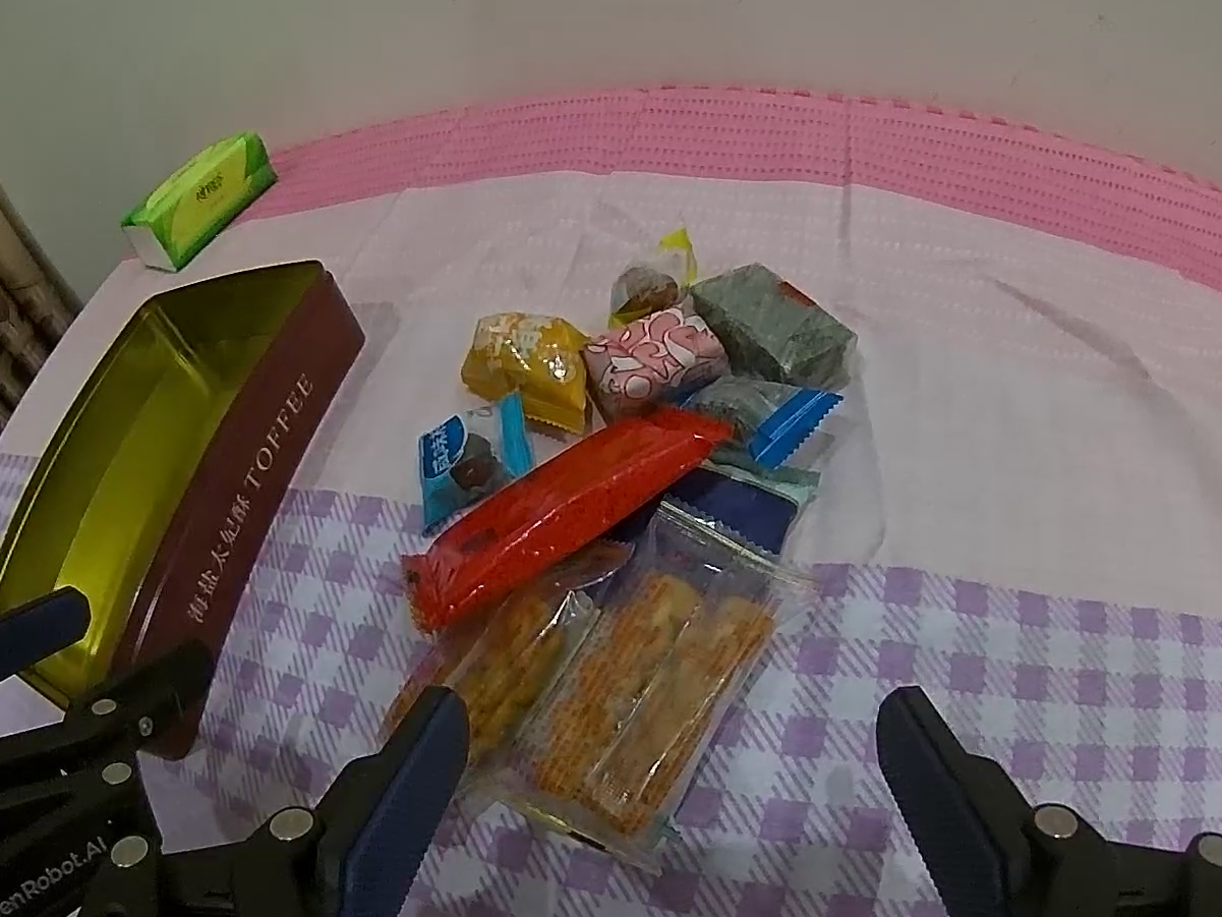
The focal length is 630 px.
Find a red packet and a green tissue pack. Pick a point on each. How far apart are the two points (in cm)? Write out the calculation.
Red packet: pixel (565, 511), depth ~ 18.6 cm
Green tissue pack: pixel (198, 197), depth ~ 37.3 cm
Offset across the image ~ 46.9 cm
Depth offset = 37.3 - 18.6 = 18.7 cm
Total distance = sqrt(offset across the image**2 + depth offset**2) = sqrt(46.9**2 + 18.7**2) = 50.5 cm
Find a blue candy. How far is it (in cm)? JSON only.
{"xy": [463, 467], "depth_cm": 21.5}
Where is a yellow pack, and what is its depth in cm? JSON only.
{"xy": [529, 365], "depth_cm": 22.9}
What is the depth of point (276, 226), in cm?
38.9
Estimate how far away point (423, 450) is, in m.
0.228
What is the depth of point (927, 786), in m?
0.089
